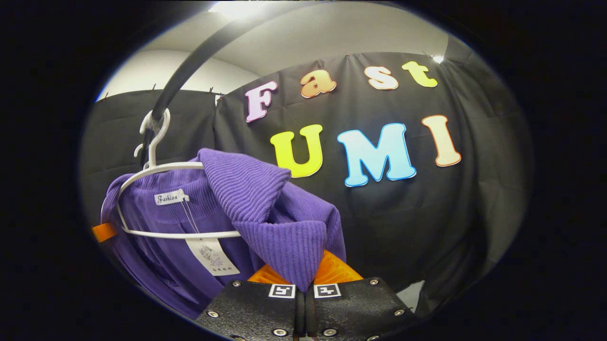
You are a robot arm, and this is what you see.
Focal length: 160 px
camera depth of the spot at pixel (364, 78) (mm) = 666
3D dist the spot at pixel (224, 259) to the spot at pixel (236, 251) (mm) = 25
farthest of the spot at pixel (429, 218) and the spot at pixel (211, 126) = spot at pixel (211, 126)
the spot at pixel (293, 280) depth value (mm) = 77
Euclidean the spot at pixel (429, 218)–the spot at pixel (293, 280) (mm) = 788
farther from viewpoint the spot at pixel (236, 251) vs the spot at pixel (398, 90) = spot at pixel (398, 90)
